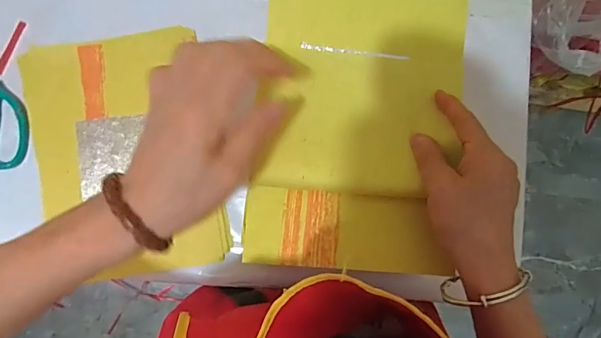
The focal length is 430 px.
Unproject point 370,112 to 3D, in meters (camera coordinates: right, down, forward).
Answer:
(0.055, -0.044, 0.327)

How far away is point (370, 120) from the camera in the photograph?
32.5 cm

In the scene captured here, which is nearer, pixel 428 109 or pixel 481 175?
pixel 481 175

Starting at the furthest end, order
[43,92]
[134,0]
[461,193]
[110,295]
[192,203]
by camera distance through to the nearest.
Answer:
1. [110,295]
2. [134,0]
3. [43,92]
4. [461,193]
5. [192,203]

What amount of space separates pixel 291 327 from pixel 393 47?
23.0 centimetres

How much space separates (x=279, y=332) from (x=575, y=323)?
1.488 meters

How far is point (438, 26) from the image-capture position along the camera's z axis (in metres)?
0.338

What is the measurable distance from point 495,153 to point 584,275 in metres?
1.349

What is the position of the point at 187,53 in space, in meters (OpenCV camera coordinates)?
(-0.066, -0.068, 0.259)

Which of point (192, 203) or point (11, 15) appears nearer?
point (192, 203)

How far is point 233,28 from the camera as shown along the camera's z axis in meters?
0.535

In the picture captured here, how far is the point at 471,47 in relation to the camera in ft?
1.456

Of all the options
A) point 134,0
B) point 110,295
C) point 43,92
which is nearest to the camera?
point 43,92

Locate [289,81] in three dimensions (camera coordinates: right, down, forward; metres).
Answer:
(-0.007, -0.066, 0.323)

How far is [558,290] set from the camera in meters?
1.314

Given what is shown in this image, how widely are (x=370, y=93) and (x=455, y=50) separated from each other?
0.266 feet

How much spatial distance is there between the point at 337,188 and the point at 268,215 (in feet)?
0.182

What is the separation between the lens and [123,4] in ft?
1.631

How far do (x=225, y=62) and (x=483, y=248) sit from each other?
7.56 inches

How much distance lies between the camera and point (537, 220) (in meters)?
1.339

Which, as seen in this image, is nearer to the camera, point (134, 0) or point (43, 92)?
point (43, 92)

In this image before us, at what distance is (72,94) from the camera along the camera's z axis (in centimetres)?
44.4

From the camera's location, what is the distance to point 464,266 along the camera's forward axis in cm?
26.7
